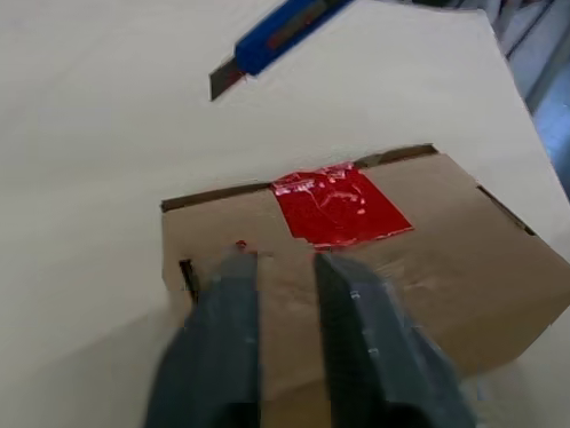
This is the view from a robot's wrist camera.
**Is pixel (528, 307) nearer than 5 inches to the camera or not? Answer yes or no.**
no

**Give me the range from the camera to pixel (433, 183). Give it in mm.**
207

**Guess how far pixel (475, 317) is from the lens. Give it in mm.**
155

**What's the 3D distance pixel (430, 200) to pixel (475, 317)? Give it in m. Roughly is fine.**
0.06

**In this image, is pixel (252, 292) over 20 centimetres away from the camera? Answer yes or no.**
no

